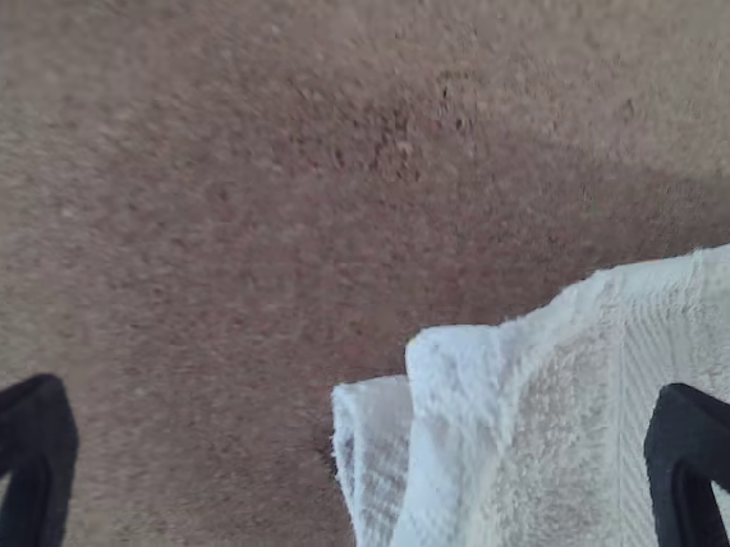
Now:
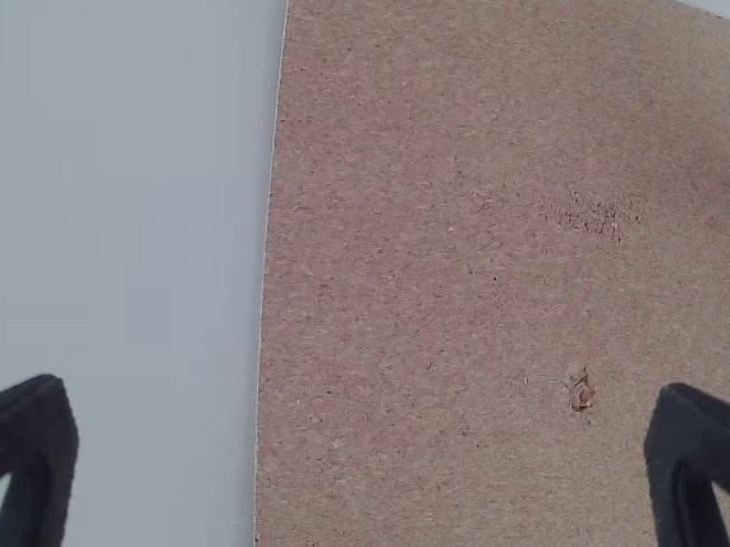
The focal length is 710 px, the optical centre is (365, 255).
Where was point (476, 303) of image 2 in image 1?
[128, 338]
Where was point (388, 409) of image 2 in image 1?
hidden
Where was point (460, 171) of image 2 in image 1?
[79, 102]
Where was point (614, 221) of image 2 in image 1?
[406, 141]
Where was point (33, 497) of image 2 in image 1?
on the gripper
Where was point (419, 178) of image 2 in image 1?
[10, 131]
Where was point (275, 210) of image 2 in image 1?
out of view
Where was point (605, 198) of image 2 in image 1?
[386, 98]
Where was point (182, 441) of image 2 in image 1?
out of view
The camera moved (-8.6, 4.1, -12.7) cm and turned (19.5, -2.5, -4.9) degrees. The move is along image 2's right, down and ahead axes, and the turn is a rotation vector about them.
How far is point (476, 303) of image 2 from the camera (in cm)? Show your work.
Same point in image 1: (128, 338)
Lens distortion: too large to triangulate
Depth by eye ≈ 25.3 cm
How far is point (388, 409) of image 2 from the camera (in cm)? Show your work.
Same point in image 1: hidden, so can't triangulate
Depth by eye ≈ 24.0 cm
